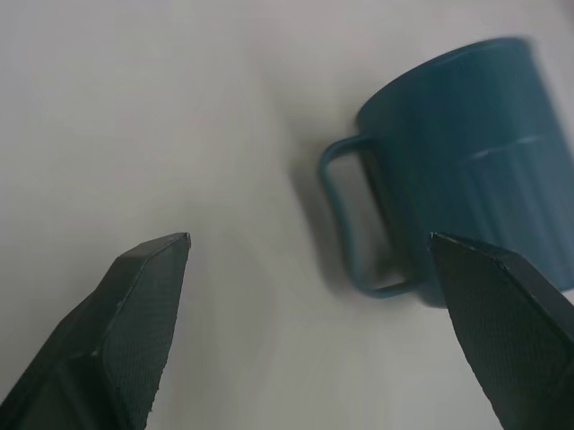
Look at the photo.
Which of these two is further from the camera: point (301, 292), point (496, 365)? Answer in JSON.
Answer: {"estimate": "point (301, 292)"}
Tell which is farther away: point (498, 404) or point (500, 61). Answer in JSON.
Answer: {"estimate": "point (500, 61)"}
What distance separates point (500, 61) from point (525, 162)? Measure in metres. Answer in JSON.
Answer: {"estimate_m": 0.042}
Could you estimate how far point (525, 162) is from the camera? Measure in metres. Answer in JSON.
Answer: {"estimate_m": 0.133}
please estimate depth for point (482, 117)
Measure in metres. Answer in JSON.
Answer: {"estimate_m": 0.137}
